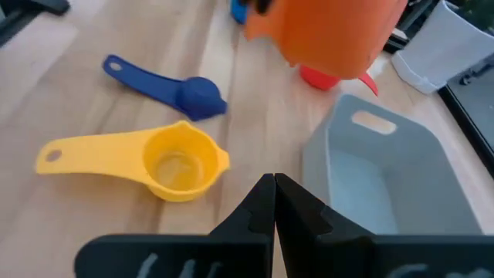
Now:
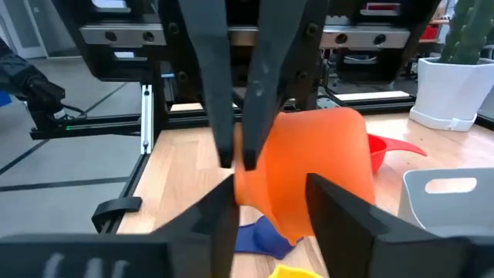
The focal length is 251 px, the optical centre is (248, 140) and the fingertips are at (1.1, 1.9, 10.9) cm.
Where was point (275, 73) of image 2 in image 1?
out of view
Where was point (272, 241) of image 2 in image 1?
[191, 102]
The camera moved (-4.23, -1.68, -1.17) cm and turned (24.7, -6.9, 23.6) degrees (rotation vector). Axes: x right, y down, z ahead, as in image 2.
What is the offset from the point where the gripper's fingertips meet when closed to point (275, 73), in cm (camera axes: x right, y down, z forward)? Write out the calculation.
In image 1: out of view, so can't triangulate
Depth ≈ 9.4 cm
Right of the camera = (x − centre x) × depth ÷ focal length = (275 − 248) × 9.4 ÷ 251 = 1.0 cm
Down from the camera = (y − centre y) × depth ÷ focal length = (73 − 140) × 9.4 ÷ 251 = -2.5 cm
From the fingertips = (right, down, depth) − fingertips = (1.0, -2.5, 9.4) − (1.1, 1.9, 10.9) = (-0.1, -4.4, -1.5) cm
Is that point where the fingertips would close? no
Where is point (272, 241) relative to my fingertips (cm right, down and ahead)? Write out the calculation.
In image 1: (191, 102)
Lens distortion: small
With the camera's turn undone = (191, 102) rotated by (-24.7, 6.9, -23.6) degrees = (232, 230)
Parallax in x = 232 − 272 = -40 px
Pixels from centre = 232 − 248 = -16 px
Depth = (focal length × move right − pixels from centre × move ahead) ÷ parallax = (251 × (-4.23) − (-16) × (-1.17)) ÷ (-40) = (-1061.73 − 18.72) ÷ (-40) = -1080.45 ÷ (-40) = 27.0 cm
Right of the camera = (x − centre x) × depth ÷ focal length = (272 − 248) × 27.0 ÷ 251 = 2.6 cm
Down from the camera = (y − centre y) × depth ÷ focal length = (241 − 140) × 27.0 ÷ 251 = 10.9 cm
From the fingertips = (right, down, depth) − fingertips = (2.6, 10.9, 27.0) − (1.1, 1.9, 10.9) = (1.5, 9.0, 16.1) cm
Is that point where the fingertips would close? no
